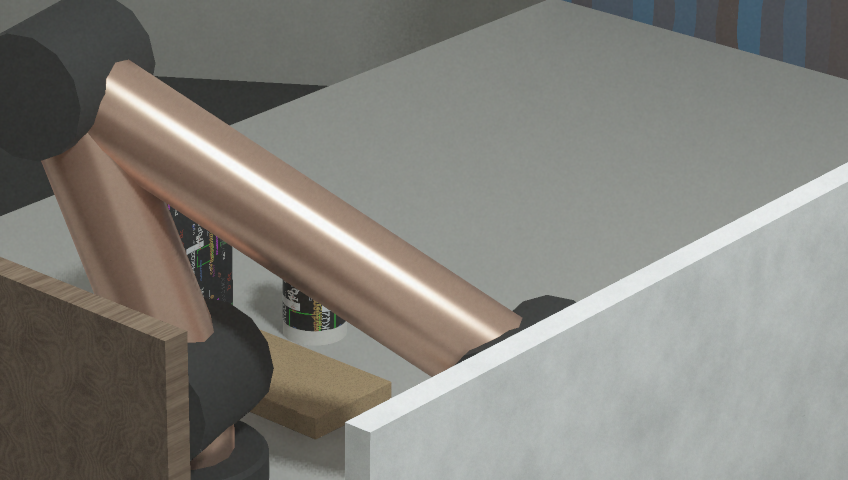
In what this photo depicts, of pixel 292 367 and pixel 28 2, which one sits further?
pixel 28 2

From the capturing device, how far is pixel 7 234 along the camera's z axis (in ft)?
10.075

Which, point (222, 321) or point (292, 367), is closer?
point (222, 321)

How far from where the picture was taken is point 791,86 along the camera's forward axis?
349.1 cm

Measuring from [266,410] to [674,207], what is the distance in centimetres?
64.4

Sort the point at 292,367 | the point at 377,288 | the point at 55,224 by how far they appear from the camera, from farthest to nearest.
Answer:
the point at 55,224
the point at 292,367
the point at 377,288

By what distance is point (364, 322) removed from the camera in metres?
2.468

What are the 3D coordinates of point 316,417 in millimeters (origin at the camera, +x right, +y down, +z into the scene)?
(-95, 158, 2656)

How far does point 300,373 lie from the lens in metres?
2.737

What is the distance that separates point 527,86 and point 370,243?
1.050 meters

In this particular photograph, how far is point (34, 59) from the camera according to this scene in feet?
7.931

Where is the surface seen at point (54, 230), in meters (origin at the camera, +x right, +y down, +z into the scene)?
(-0.380, -0.010, 3.082)

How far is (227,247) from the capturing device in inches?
112.04

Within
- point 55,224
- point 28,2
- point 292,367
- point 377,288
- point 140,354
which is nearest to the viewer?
point 140,354

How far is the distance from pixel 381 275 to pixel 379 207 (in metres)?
0.697

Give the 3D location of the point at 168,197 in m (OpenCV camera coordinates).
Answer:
(-0.211, -0.035, 2.468)

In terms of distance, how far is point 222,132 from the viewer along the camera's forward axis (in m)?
2.464

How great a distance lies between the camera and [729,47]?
3.611m

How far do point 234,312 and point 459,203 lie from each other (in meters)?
0.638

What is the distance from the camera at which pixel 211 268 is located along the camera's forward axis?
283.2cm

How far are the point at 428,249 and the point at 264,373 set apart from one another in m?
0.519

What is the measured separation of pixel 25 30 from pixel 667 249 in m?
0.869
